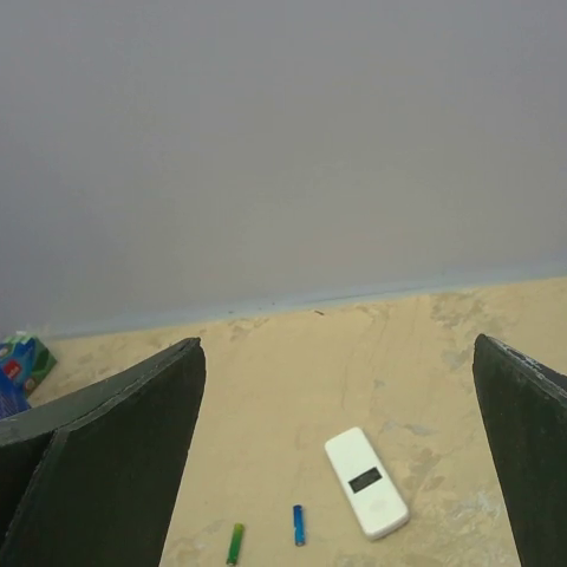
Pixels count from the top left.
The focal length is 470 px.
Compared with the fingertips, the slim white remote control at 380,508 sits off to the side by 4.5 centimetres right.
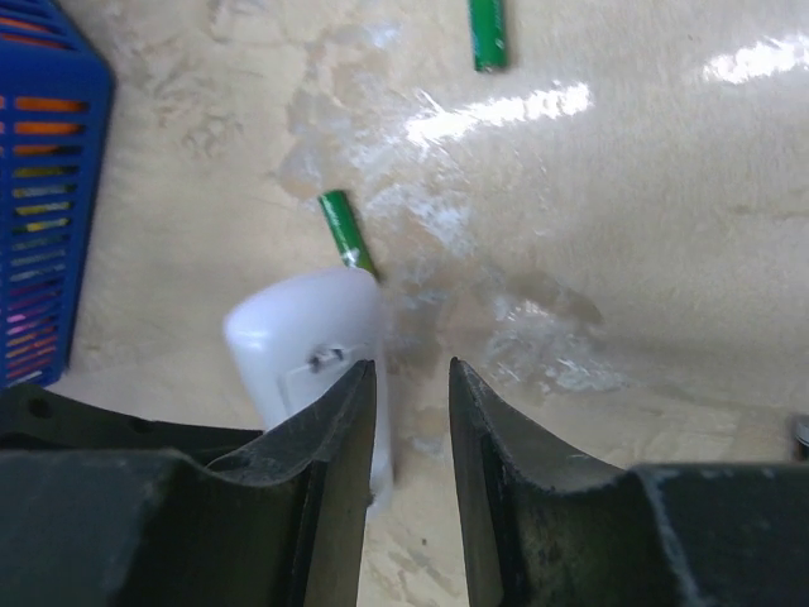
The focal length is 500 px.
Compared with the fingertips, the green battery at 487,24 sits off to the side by 2.3 centimetres right.
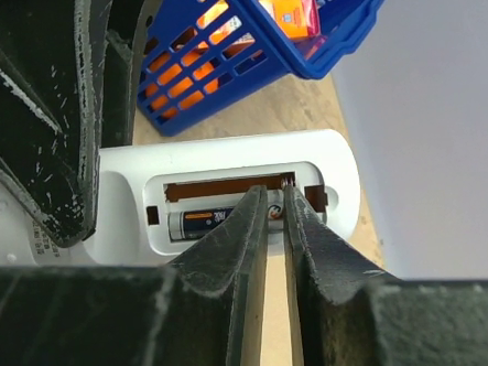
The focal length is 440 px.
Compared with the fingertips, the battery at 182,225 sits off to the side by 3.1 centimetres left.
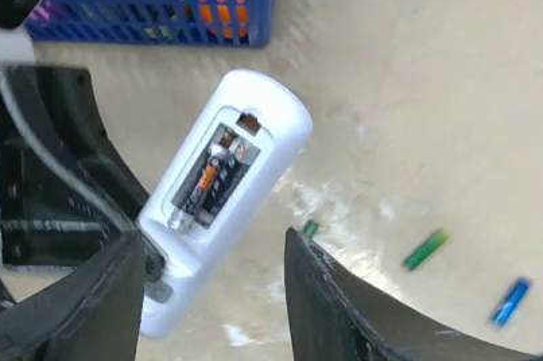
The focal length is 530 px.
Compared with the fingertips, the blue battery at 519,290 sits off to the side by 24.3 centimetres right.
